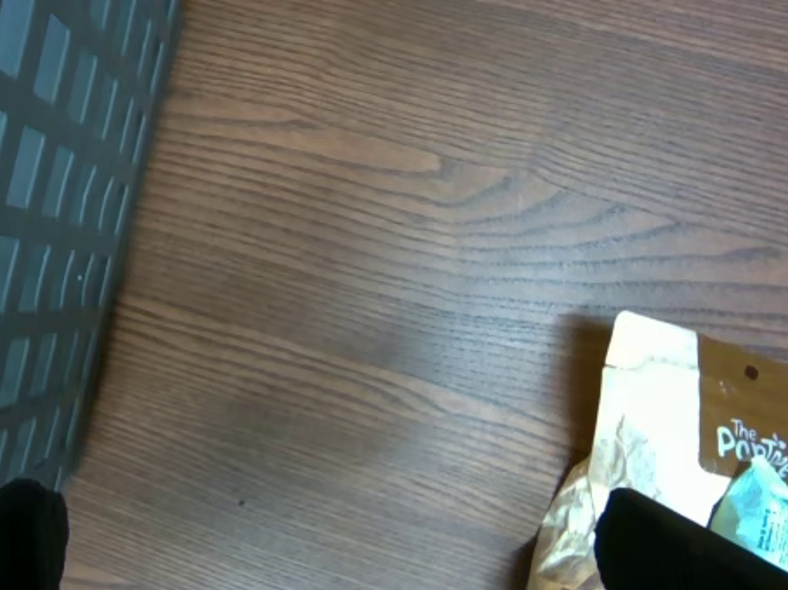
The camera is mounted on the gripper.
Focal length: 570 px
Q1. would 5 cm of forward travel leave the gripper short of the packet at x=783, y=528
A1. yes

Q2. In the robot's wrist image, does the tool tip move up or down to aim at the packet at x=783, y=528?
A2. It has to go down to point at the packet at x=783, y=528.

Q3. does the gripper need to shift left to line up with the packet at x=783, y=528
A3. no

